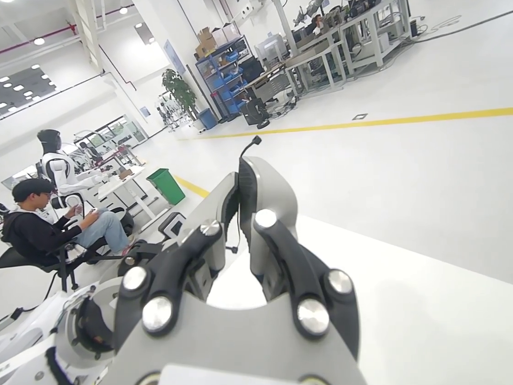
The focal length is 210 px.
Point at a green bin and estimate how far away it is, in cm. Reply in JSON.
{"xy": [161, 180], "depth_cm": 251.2}
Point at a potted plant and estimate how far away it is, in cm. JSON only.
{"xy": [175, 85], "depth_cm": 538.6}
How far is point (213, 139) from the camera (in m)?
4.575
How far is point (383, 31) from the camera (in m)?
3.099
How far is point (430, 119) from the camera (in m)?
1.594
